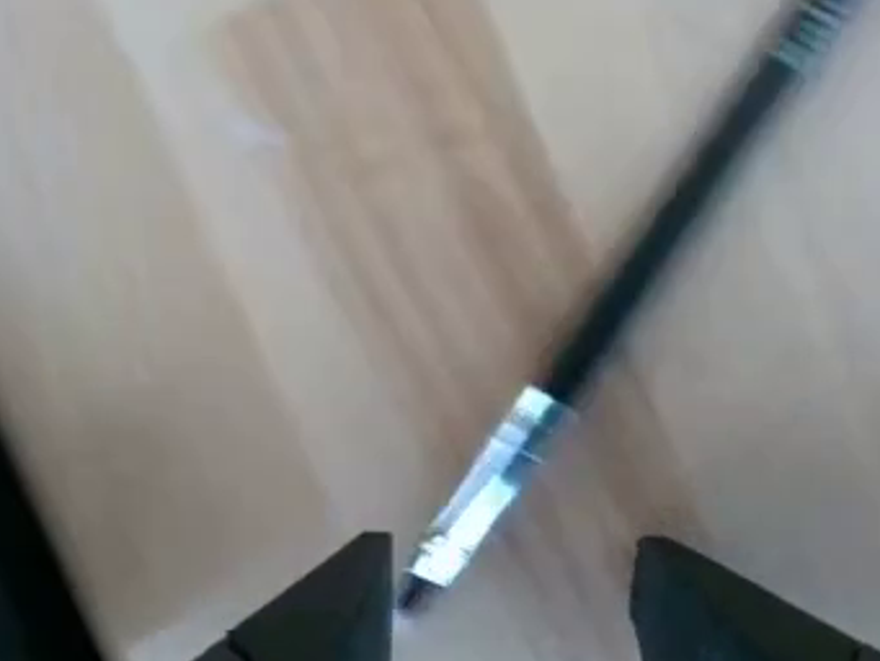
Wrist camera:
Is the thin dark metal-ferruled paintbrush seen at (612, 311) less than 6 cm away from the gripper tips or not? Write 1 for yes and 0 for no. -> 1
